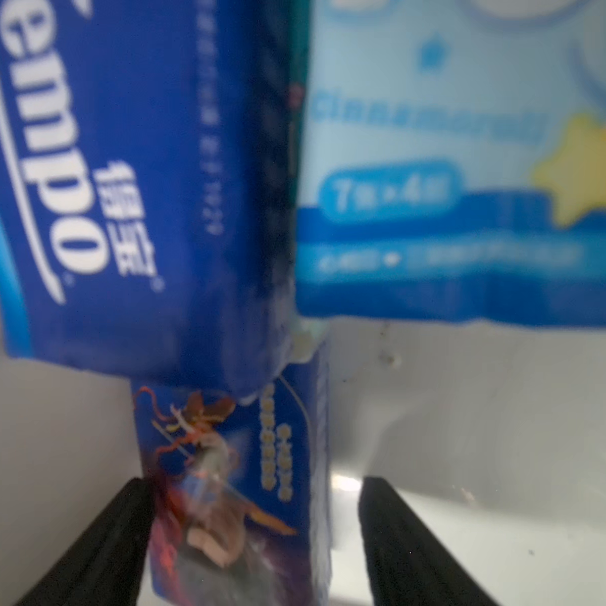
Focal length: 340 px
Distance from the claw tips to the illustrated blue packet near column 524, row 156 is estimated at 0.093 meters.
